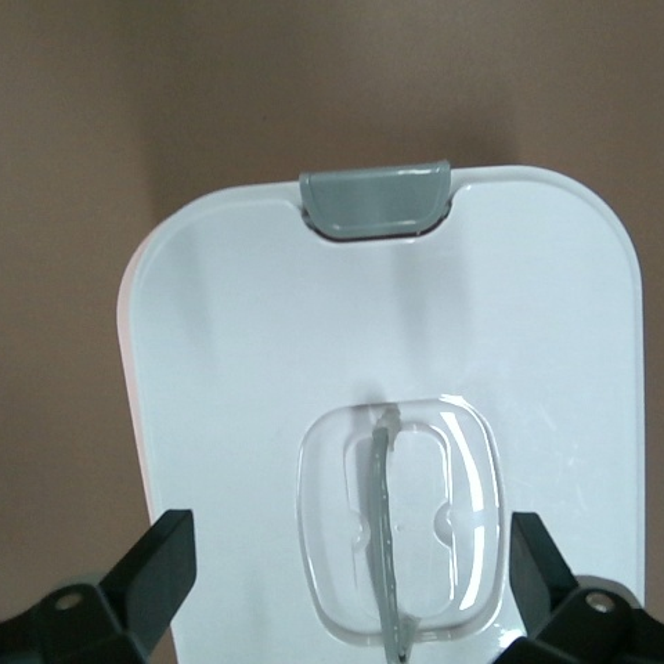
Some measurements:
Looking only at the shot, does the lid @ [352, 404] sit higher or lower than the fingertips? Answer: higher
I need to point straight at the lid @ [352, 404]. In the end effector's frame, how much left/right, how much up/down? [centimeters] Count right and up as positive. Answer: (-0.6, 2.4)
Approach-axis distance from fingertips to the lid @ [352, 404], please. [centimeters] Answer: 8.8
